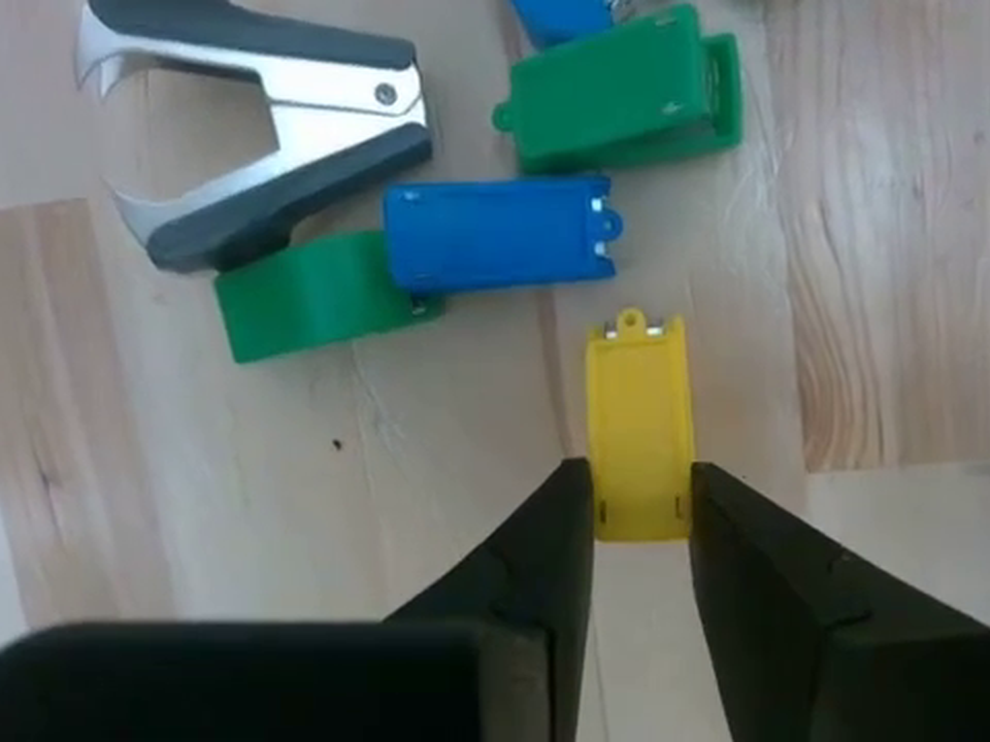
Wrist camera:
[request] In standard pixel coordinates, does the yellow mini stapler seen at (636, 413) have a larger x-coordinate than the black-and-silver staple remover seen at (339, 132)? Return JSON.
[reply] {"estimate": "yes"}
[request] For an observer opposite the camera and looking at it, does the yellow mini stapler seen at (636, 413) appear to the right of the black-and-silver staple remover seen at (339, 132)? Return JSON.
[reply] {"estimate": "no"}
